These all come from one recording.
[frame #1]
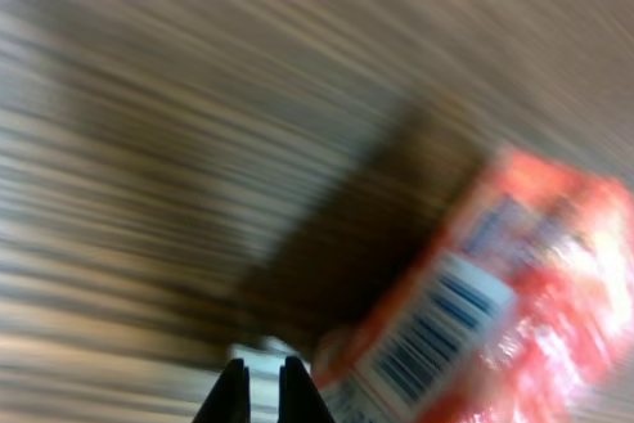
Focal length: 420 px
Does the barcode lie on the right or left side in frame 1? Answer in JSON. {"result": "right"}
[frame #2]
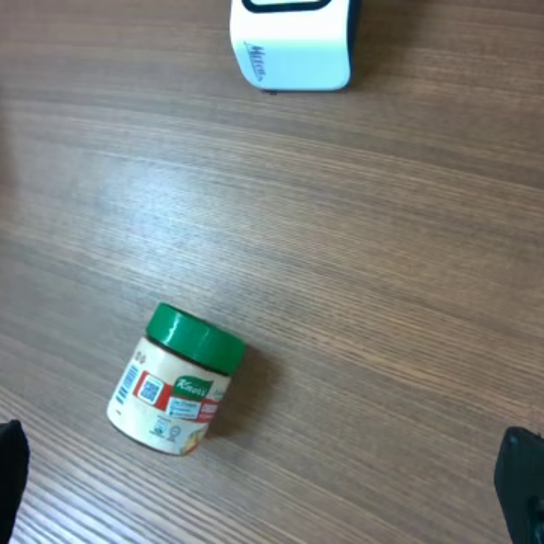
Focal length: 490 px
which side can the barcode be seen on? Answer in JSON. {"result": "left"}
